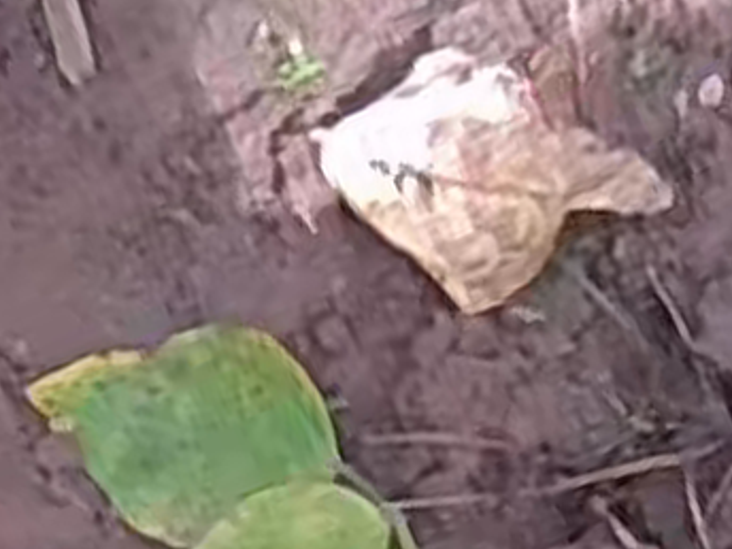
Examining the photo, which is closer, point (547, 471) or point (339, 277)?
point (547, 471)

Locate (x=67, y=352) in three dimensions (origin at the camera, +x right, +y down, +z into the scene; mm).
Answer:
(-92, 24, 538)

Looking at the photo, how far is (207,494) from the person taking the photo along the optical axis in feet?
1.690

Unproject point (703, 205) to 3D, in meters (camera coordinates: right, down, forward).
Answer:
(0.107, -0.022, 0.536)

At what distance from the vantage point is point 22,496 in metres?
0.500

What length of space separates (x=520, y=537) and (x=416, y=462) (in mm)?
38

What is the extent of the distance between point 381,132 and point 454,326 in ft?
0.219

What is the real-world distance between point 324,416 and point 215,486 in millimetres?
38

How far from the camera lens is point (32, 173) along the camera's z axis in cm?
56.8

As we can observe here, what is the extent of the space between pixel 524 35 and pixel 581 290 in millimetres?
104

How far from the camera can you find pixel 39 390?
52.1 cm

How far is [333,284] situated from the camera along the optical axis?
1.792ft

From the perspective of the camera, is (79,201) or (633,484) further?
(79,201)

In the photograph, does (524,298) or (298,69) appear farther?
(298,69)

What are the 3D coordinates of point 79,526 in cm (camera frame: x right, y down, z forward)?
(-8.3, 7.3, 50.1)

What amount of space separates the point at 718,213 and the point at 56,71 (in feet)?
0.722

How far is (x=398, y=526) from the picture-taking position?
1.583 feet

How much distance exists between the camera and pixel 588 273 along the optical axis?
527 mm

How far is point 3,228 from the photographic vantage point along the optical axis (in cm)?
55.9

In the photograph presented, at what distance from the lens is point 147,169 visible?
56.8 centimetres

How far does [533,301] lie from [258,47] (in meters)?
0.141
